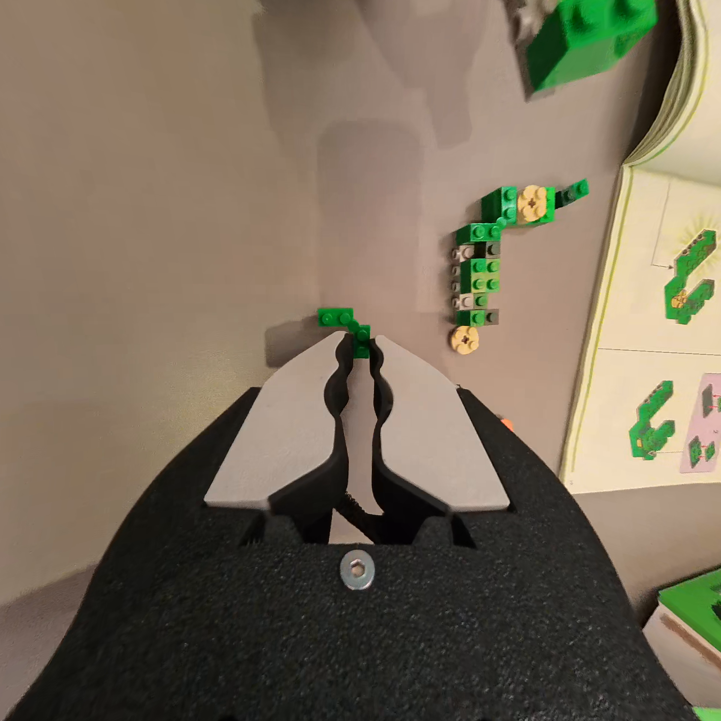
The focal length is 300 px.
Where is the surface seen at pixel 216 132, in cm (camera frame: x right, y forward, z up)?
(-6.0, 12.7, 9.6)

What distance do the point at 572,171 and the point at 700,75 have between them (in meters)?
0.056

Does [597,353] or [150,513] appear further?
[597,353]

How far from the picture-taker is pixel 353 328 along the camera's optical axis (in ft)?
0.457

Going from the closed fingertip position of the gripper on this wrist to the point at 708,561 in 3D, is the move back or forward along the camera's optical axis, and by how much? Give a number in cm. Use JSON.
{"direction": "forward", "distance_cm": 10.6}

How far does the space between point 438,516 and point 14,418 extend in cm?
17.8

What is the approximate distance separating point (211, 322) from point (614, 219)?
0.223 meters

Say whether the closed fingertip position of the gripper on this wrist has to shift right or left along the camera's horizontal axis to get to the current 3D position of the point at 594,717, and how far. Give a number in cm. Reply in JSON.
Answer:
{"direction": "right", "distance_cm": 2.8}

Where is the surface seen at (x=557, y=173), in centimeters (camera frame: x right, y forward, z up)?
(10.5, 16.2, 10.0)

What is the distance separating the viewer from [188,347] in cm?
13.9

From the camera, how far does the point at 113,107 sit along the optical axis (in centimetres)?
11.8

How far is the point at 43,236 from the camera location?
0.121 metres

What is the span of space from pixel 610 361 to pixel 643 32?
183 millimetres

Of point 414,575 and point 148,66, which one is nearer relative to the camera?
point 414,575

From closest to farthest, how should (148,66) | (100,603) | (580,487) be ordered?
(100,603) → (148,66) → (580,487)

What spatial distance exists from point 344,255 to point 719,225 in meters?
0.235

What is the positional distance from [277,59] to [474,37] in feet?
0.304

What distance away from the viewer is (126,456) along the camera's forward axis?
0.465 ft

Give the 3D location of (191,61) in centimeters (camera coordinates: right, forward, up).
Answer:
(-6.8, 12.1, 11.9)

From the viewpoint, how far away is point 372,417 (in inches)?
6.49

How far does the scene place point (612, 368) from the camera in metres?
0.191

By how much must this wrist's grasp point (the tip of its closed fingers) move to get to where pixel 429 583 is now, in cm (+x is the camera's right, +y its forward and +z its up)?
(1.1, -9.5, -4.5)

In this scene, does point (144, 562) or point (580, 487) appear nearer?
point (144, 562)

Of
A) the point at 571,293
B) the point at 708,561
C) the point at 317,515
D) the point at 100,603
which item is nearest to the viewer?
the point at 100,603

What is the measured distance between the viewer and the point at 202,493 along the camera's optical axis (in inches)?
2.54

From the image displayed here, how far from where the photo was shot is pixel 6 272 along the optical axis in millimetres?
120

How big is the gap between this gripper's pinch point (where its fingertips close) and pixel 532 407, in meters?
0.120
